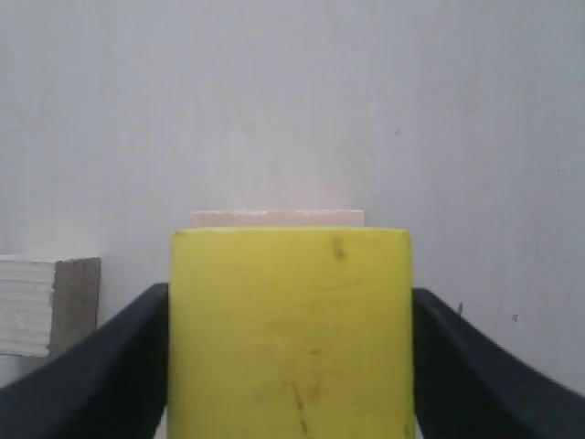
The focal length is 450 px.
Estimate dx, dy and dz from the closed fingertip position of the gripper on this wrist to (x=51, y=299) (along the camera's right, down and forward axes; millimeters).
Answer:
(-123, 19, 112)

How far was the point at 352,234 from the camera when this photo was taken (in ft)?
0.304

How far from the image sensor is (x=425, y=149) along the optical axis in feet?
0.907

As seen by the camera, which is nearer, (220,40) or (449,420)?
(449,420)

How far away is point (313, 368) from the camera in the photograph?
0.078 meters

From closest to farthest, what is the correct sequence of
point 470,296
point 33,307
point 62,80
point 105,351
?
point 105,351 < point 33,307 < point 470,296 < point 62,80

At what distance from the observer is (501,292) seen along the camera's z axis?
0.268 meters

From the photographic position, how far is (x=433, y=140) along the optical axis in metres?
0.276

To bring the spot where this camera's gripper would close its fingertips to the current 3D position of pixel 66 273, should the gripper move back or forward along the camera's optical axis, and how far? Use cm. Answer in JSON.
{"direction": "forward", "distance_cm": 12.4}

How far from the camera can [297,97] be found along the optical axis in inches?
11.12

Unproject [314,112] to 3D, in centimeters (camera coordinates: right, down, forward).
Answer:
(1.5, -5.4, 28.1)

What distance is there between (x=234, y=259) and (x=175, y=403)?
32mm

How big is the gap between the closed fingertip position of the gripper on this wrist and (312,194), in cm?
16.2

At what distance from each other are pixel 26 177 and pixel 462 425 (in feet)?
0.955

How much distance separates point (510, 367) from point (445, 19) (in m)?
0.254

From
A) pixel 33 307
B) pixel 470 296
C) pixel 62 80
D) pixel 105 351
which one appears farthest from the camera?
pixel 62 80

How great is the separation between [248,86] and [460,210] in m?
0.151

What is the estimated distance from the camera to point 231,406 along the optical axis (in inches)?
2.59

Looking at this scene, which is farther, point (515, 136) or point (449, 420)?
point (515, 136)

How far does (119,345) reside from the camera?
0.269 ft

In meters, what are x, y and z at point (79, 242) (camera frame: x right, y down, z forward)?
(-0.131, 0.027, 0.282)

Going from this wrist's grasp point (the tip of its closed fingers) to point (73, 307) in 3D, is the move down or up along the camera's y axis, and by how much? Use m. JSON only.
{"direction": "down", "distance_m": 0.028}

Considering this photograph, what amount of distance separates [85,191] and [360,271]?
0.790 ft

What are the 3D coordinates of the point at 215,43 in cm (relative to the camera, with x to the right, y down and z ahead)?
(-4.8, -9.9, 28.8)

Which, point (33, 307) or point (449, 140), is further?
point (449, 140)

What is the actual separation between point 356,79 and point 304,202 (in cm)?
8.4

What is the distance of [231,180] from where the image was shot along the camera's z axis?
0.920ft
